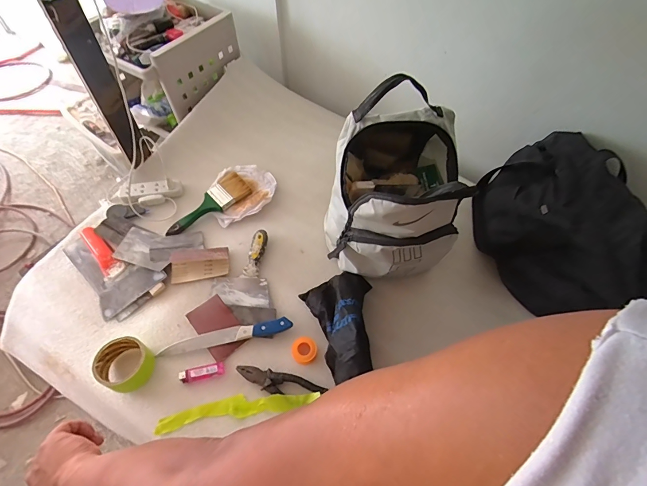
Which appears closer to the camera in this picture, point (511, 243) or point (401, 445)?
point (401, 445)

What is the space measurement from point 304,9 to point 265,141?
0.396 meters

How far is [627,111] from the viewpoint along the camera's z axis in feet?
1.935

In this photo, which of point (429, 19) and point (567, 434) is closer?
point (567, 434)

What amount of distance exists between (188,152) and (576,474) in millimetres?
999

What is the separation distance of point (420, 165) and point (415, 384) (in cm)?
54.4

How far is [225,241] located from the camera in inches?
32.17

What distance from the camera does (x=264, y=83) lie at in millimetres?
1083

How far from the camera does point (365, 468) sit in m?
0.180

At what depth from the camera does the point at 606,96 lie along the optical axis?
1.835 feet

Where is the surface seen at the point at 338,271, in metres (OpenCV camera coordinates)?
(0.034, 0.063, 0.761)

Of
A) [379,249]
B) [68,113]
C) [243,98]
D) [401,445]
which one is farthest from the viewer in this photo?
[68,113]

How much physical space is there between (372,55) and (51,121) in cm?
180.8

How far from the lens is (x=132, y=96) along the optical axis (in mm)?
1141

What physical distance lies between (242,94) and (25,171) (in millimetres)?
1307

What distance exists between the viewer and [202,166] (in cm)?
93.7

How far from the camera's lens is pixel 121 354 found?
2.170 ft

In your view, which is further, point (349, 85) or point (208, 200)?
point (349, 85)

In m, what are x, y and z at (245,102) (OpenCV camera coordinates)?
(-0.234, -0.420, 1.035)

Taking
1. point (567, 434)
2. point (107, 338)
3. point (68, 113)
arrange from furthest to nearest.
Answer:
point (68, 113)
point (107, 338)
point (567, 434)

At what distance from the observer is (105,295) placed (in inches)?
28.97

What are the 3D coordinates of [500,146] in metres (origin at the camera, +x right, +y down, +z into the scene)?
(0.504, -0.276, 0.984)

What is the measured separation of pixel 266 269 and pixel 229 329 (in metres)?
0.152
